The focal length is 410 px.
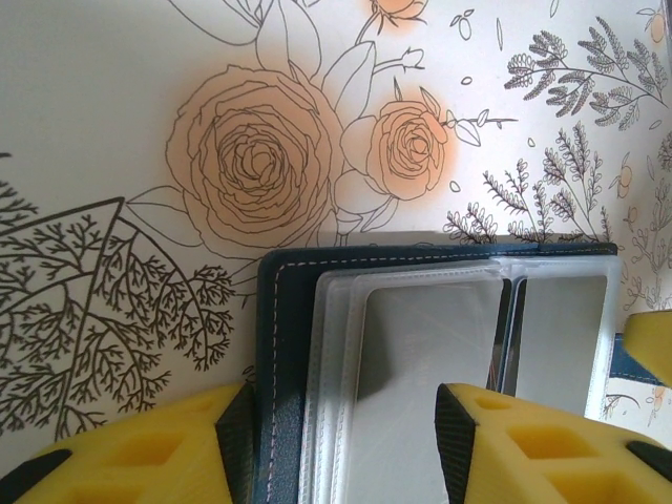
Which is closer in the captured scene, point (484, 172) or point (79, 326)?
point (79, 326)

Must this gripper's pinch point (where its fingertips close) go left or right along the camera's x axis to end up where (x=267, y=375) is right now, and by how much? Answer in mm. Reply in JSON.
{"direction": "left", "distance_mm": 18}

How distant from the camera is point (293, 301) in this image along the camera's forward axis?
8.9cm

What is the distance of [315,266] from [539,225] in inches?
3.75

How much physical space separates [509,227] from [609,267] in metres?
0.052

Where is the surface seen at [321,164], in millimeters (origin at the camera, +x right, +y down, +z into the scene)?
(-4, -21, 97)

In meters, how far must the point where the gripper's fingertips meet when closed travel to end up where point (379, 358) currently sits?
0.013

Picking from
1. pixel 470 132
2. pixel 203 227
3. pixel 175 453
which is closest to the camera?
pixel 175 453

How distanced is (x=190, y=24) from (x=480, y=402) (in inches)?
3.58

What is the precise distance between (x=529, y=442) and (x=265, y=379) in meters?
0.053

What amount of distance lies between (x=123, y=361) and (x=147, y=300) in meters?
0.013

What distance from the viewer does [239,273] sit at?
9.1 cm

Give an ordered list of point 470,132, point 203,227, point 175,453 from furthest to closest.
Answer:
point 470,132 > point 203,227 > point 175,453

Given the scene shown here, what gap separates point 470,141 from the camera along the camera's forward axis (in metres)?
0.121

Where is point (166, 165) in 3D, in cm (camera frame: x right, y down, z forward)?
(-3.4, -1.7, 7.9)

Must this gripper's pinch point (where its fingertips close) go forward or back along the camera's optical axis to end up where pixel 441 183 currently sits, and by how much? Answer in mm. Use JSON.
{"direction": "forward", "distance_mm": 24}

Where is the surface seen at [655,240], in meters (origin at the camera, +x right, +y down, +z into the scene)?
(0.155, -0.006, 0.198)

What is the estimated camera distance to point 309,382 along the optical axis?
92mm

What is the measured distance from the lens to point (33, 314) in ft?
0.235

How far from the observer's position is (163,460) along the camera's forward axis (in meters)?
0.071

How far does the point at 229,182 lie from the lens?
86 millimetres

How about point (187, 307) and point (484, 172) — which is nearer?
point (187, 307)

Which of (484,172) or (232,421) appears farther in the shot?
(484,172)

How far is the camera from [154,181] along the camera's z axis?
3.09 inches

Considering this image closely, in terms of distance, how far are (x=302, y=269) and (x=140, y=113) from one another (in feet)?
0.143

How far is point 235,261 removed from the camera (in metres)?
0.090

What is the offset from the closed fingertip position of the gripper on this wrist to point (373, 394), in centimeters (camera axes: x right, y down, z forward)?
(0.6, 0.0, 0.6)
